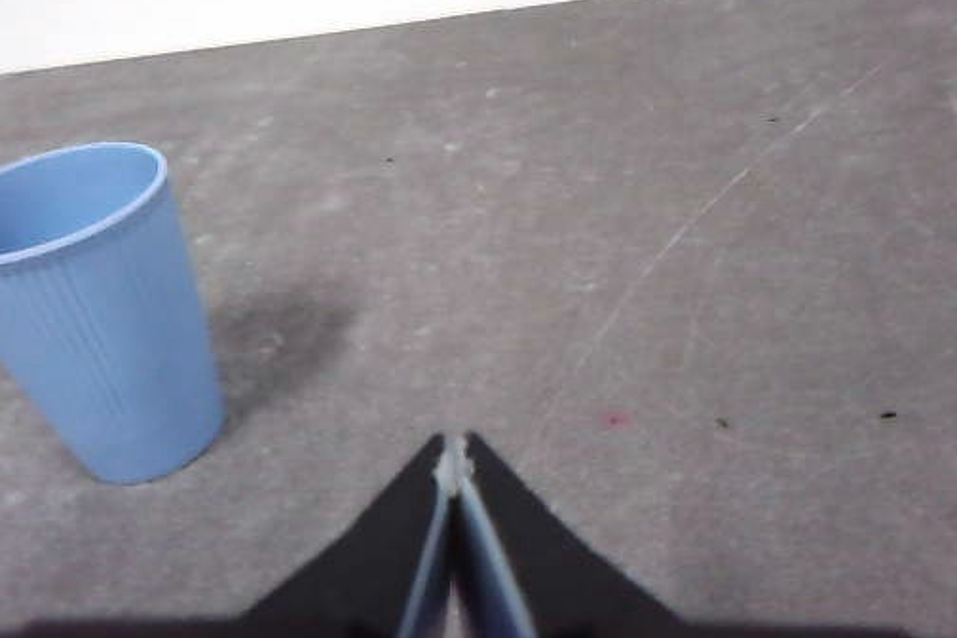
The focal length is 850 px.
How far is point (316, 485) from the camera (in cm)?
30.0
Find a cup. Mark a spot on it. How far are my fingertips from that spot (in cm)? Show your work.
Where the fingertips would meet: pixel (455, 455), depth ≈ 13.4 cm
Cup: pixel (57, 249), depth ≈ 25.2 cm
Ahead = object depth − fingertip depth = 25.2 − 13.4 = 11.8 cm
Right of the fingertips ≈ -11.7 cm
Down from the fingertips ≈ -3.8 cm
Straight-line distance = √(ahead² + right² + down²) = √(11.8² + (-11.7)² + (-3.8)²) = 17.0 cm
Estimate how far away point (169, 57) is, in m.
0.775
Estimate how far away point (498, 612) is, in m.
0.091
